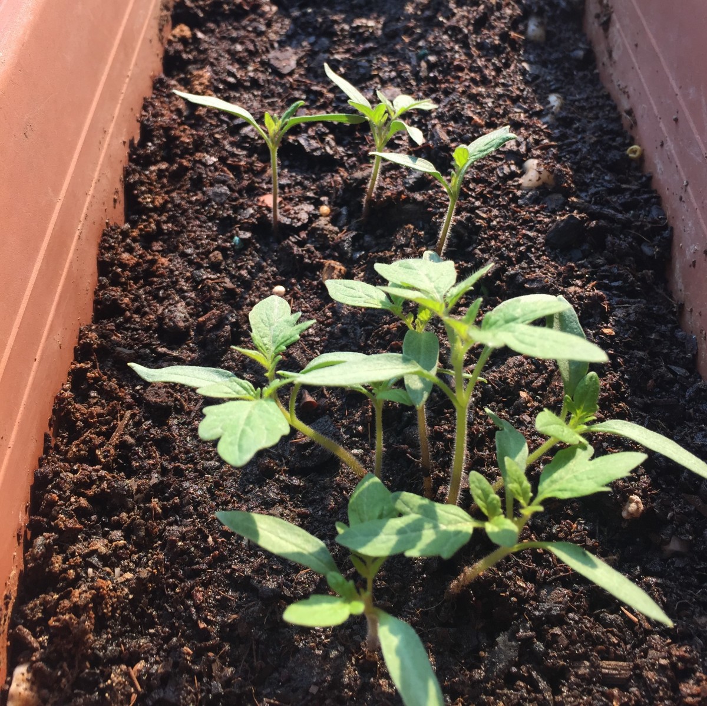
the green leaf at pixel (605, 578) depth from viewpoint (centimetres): 18
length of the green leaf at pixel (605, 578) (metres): 0.03
